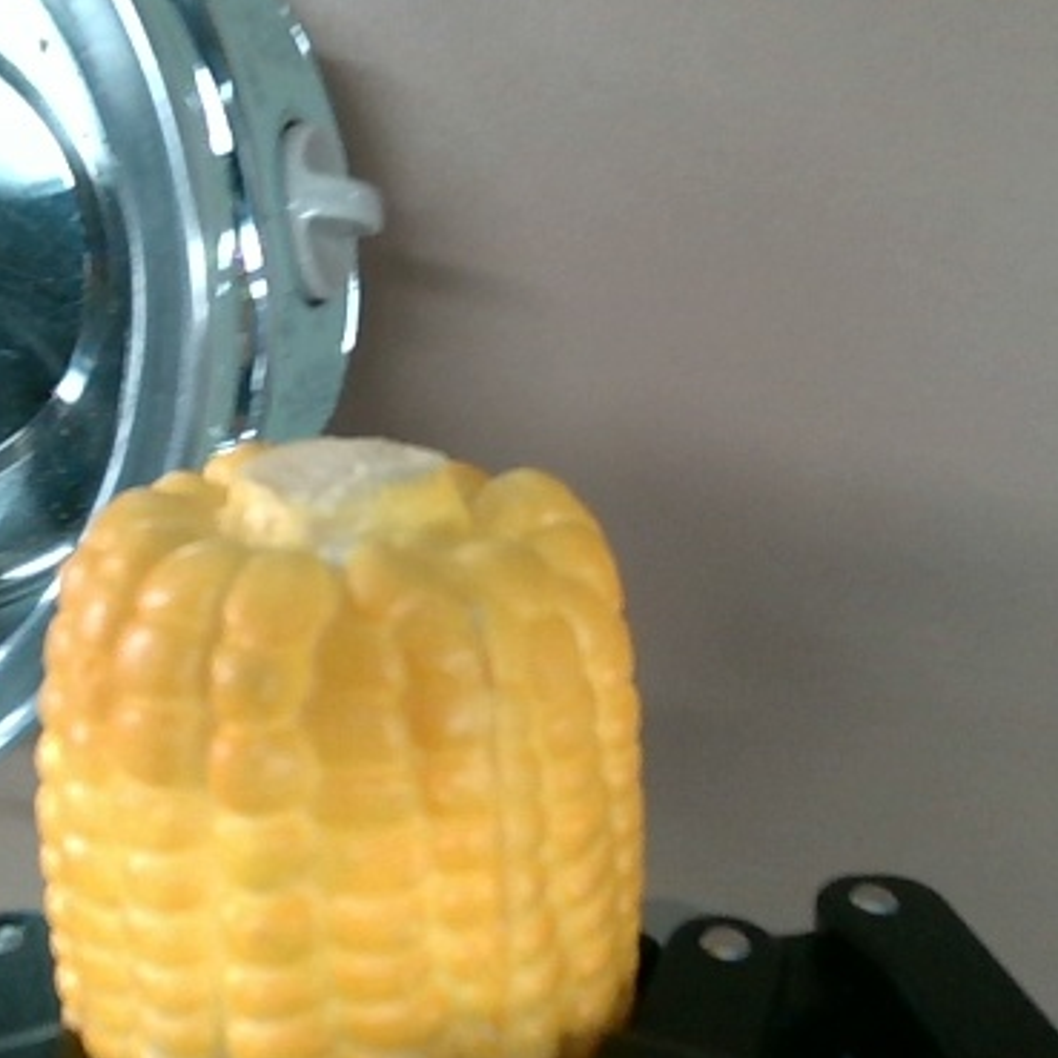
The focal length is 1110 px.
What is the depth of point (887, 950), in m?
0.10
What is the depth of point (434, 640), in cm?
7.9
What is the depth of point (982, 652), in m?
0.35
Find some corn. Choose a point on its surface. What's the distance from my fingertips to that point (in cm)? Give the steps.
Where the fingertips would meet: pixel (407, 835), depth ~ 16.4 cm
Corn: pixel (342, 815), depth ~ 7.5 cm
Ahead = object depth - fingertip depth = 7.5 - 16.4 = -8.9 cm
Right of the fingertips ~ 0.2 cm
Down from the fingertips ~ -3.4 cm
Total distance = sqrt(ahead**2 + right**2 + down**2) = sqrt((-8.9)**2 + 0.2**2 + (-3.4)**2) = 9.5 cm
